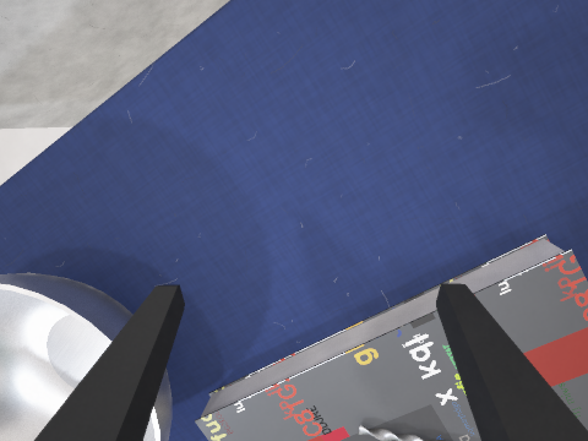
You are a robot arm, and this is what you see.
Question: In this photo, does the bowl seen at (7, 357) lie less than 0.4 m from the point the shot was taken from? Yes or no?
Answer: yes

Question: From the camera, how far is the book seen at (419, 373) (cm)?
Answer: Around 21.9 cm.

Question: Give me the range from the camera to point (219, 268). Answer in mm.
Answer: That's 249 mm.

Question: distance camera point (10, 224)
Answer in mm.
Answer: The depth is 262 mm.

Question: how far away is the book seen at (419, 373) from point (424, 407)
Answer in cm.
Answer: Around 2.3 cm, point to point.

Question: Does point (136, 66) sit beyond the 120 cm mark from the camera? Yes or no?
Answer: no

